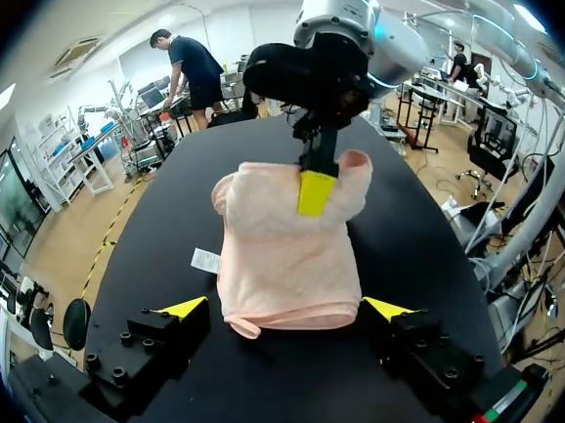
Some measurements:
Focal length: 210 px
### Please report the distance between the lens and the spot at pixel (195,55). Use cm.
133.8 centimetres.

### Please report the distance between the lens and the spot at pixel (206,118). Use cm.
180.9 centimetres.

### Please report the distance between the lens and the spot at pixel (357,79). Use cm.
13.5 centimetres.

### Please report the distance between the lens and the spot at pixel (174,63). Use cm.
129.9 centimetres.

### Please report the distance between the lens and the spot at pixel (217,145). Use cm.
58.1 centimetres.

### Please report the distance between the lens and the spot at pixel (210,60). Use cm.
149.8 centimetres.

